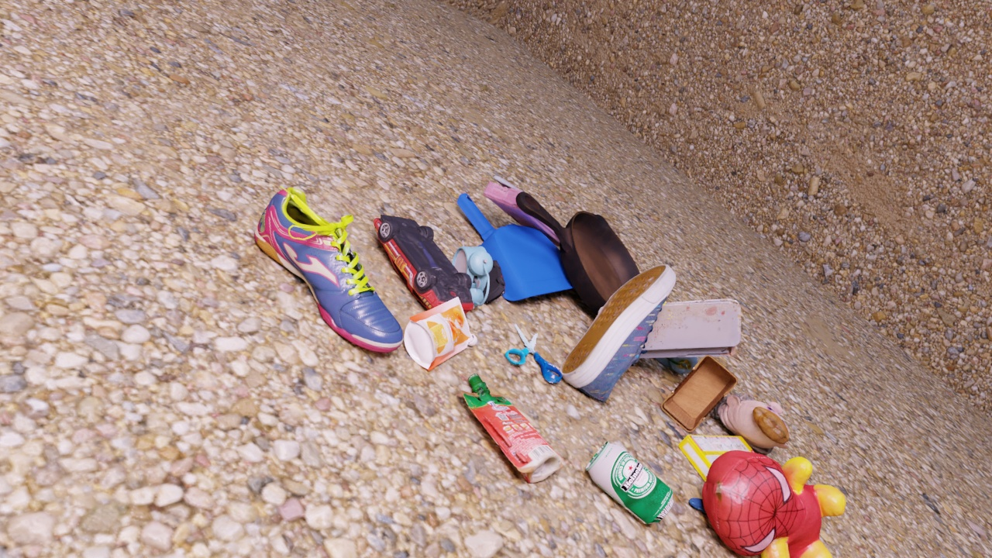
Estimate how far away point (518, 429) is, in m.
0.803
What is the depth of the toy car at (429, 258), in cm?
99.7
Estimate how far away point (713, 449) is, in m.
1.048
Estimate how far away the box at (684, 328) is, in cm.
113.5
